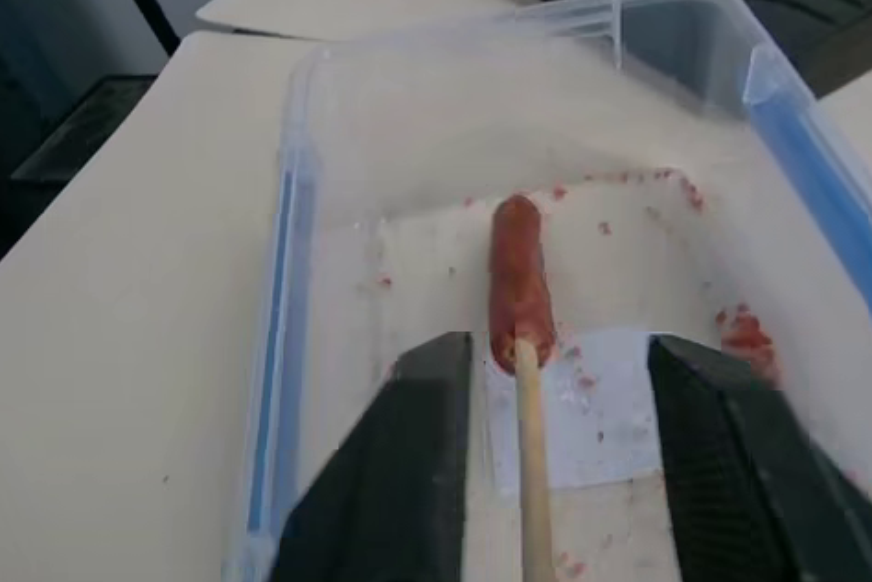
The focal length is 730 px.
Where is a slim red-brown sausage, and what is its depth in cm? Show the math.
Pixel: (521, 302)
Edge pixels: (491, 286), (546, 281)
Size in pixels = √((546 − 491)² + (286 − 281)²) = 55 px
True size ≈ 1.4 cm
Depth = focal length × true size / size in pixels = 730 × 1.4 / 55 = 18.6 cm
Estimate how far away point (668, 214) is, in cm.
26.5
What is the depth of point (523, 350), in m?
0.165
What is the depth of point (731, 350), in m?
0.222
